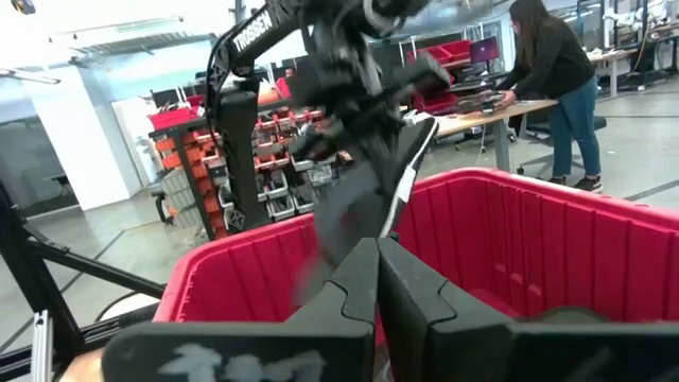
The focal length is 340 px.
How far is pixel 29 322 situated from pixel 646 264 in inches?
136.64

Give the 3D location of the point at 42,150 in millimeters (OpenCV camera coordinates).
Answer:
(-4053, -575, 4606)

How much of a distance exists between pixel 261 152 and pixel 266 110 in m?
0.258

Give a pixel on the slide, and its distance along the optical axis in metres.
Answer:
(366, 202), 0.316 metres

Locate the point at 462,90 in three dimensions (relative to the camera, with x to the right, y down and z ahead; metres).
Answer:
(1.422, -1.188, 3.985)

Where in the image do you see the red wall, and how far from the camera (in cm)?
(552,255), 38.2 cm

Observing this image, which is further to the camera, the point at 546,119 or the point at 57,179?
the point at 57,179

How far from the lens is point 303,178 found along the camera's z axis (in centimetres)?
223.6

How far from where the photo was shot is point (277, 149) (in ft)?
7.120

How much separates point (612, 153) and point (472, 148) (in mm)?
1463

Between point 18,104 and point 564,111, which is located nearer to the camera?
point 564,111

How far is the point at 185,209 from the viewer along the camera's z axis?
254.8 cm

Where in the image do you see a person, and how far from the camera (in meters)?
[552, 74], 2.408 meters

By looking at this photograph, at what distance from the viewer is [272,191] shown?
217.9cm

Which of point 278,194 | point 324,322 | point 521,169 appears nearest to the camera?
point 324,322

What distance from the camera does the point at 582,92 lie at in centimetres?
241.5

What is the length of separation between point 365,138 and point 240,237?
221 mm

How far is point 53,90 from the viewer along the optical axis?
14.387 ft

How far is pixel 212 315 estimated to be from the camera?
41.2cm

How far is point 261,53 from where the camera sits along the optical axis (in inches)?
19.00
